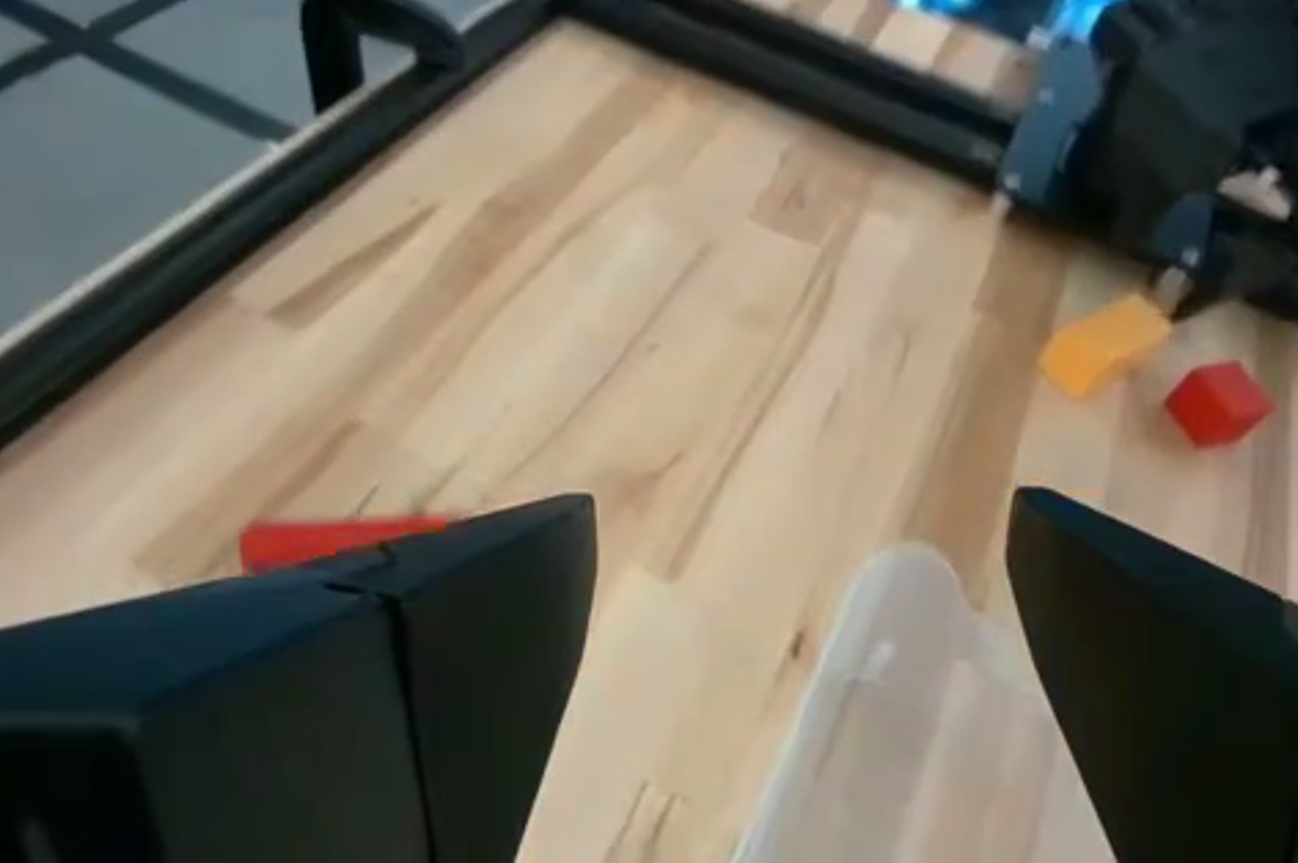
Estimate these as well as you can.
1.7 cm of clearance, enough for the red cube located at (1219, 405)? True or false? false
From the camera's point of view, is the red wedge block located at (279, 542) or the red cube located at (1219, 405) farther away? The red cube is deeper.
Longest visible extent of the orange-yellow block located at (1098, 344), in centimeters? 7 cm or so.
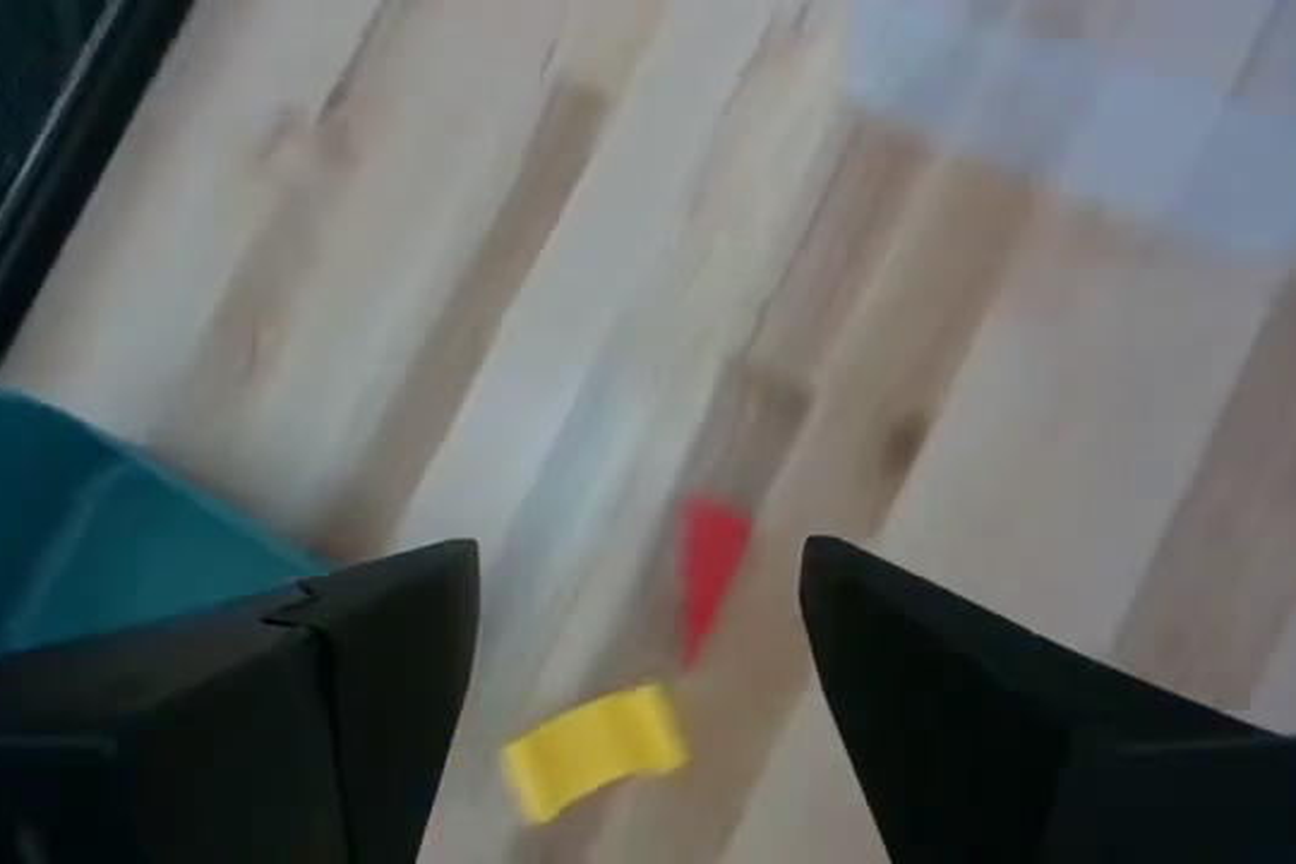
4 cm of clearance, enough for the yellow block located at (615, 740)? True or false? true
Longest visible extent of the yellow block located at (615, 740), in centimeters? 6 cm or so.
